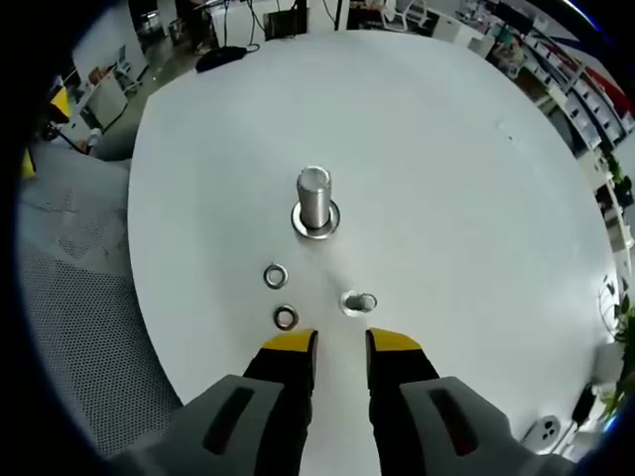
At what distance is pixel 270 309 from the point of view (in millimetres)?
149

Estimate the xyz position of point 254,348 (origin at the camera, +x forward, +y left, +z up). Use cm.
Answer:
(13.8, 6.1, -8.4)

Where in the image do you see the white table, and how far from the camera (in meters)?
[456, 178], 0.203 meters

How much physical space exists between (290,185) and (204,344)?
159mm

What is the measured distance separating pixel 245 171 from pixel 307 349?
0.172 meters

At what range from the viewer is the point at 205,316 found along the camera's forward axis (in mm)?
142

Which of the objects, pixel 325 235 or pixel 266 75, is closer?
pixel 325 235

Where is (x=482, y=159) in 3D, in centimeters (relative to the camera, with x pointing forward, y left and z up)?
(22.2, -20.7, 11.1)

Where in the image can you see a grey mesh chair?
(79, 297)

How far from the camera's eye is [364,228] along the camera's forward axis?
175mm

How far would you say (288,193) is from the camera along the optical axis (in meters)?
0.181

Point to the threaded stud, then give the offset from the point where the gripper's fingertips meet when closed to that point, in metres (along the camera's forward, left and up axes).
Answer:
(315, 198), offset (-0.011, 0.021, 0.078)

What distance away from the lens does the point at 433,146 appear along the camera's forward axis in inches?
8.51

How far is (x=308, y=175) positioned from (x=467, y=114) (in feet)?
1.102

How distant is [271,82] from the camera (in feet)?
0.793

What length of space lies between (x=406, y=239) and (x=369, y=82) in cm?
25.3

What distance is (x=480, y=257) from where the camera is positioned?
175 mm

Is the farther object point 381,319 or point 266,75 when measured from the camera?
point 266,75

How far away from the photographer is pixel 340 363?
140 mm

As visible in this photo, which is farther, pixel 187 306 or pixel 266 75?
pixel 266 75
